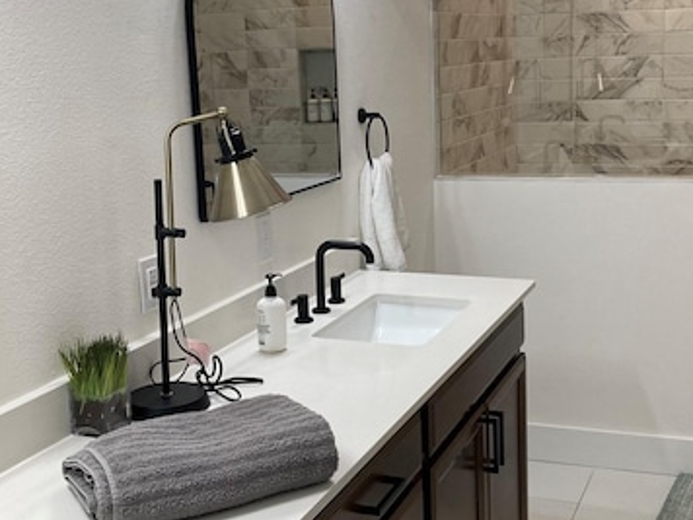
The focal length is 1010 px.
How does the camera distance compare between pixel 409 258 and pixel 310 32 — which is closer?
pixel 310 32

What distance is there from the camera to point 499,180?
3.62 meters

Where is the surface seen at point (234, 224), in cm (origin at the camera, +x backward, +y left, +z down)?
(-240, 26, -8)

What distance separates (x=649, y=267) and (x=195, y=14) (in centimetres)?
194

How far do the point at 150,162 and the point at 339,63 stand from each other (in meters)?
1.02

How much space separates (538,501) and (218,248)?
64.2 inches

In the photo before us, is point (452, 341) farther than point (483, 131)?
No

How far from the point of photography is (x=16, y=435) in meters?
1.71

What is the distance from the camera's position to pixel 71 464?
1.53m

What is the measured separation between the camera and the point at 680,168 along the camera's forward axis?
3.49m

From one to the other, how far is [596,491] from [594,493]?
0.06 ft

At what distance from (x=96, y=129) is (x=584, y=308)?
2.16 metres

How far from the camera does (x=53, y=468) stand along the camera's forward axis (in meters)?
1.70

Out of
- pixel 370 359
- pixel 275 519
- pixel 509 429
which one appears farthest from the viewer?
pixel 509 429

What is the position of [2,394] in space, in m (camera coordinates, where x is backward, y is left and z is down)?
(-1.70, 0.57, 0.22)

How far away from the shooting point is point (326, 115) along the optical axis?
286 cm

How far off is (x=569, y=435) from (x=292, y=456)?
2.36m

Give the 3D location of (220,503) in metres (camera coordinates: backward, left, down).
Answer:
(-1.46, 0.18, 0.34)

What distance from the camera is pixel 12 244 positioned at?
1.71 metres

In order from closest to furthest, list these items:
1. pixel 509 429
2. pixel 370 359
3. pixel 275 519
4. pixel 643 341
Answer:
pixel 275 519
pixel 370 359
pixel 509 429
pixel 643 341

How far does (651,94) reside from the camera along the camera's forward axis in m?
3.52

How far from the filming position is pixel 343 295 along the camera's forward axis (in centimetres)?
273

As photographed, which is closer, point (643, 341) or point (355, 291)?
point (355, 291)
